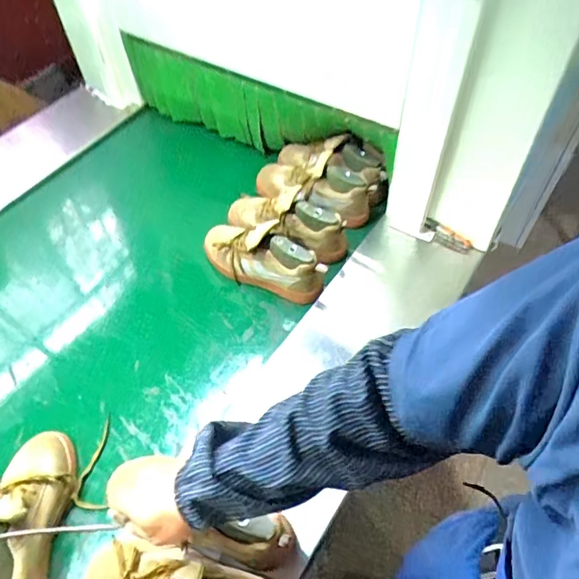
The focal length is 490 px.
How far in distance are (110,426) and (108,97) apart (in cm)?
90.4

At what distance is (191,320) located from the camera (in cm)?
93.1

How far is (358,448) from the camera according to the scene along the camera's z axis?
0.441 metres

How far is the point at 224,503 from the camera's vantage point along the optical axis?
0.481 metres

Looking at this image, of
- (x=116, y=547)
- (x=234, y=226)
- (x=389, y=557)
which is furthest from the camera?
(x=389, y=557)

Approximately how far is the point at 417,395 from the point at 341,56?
0.527 m

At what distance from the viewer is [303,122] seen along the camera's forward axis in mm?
998

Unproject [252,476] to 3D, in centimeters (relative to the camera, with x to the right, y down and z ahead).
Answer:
(-3.6, 18.0, 46.9)

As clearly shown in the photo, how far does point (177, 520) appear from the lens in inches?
19.52

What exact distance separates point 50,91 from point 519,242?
5.841 feet

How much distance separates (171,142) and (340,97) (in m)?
0.612

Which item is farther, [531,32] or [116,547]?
[116,547]

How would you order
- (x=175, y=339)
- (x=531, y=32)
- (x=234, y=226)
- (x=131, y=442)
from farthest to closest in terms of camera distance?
(x=234, y=226)
(x=175, y=339)
(x=131, y=442)
(x=531, y=32)

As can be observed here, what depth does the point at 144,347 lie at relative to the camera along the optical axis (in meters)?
0.910

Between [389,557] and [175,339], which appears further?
[389,557]

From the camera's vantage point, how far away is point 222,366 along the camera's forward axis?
900mm

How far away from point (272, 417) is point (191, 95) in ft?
2.986

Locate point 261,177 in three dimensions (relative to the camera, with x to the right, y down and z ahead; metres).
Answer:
(-0.062, -0.245, 1.067)

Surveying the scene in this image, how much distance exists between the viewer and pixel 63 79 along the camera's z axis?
1802 mm

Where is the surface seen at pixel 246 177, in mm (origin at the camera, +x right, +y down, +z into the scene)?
(-111, -290, 1265)

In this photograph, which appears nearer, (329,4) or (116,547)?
(329,4)

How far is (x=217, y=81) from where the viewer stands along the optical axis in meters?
1.062

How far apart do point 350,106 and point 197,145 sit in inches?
21.01
